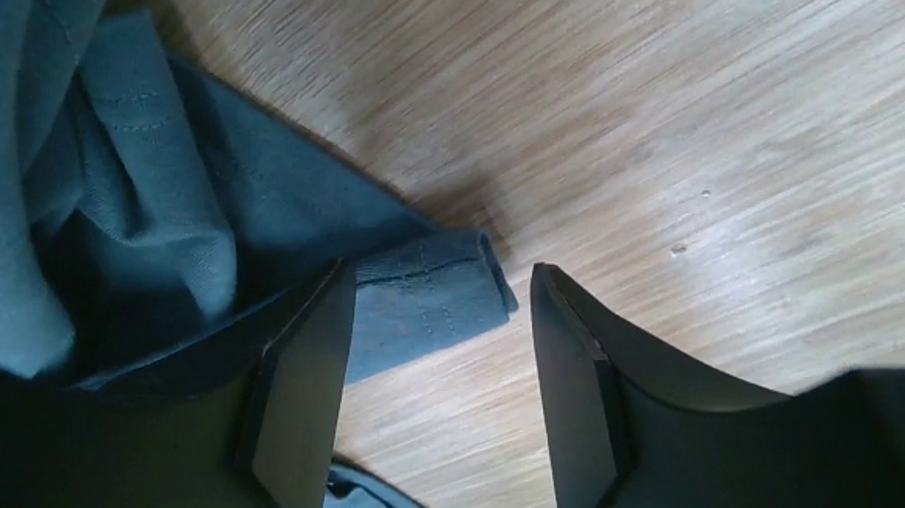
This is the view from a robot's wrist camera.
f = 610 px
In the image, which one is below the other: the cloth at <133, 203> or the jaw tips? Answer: the jaw tips
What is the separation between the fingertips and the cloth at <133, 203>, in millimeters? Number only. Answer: 70
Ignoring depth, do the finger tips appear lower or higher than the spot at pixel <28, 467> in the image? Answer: higher
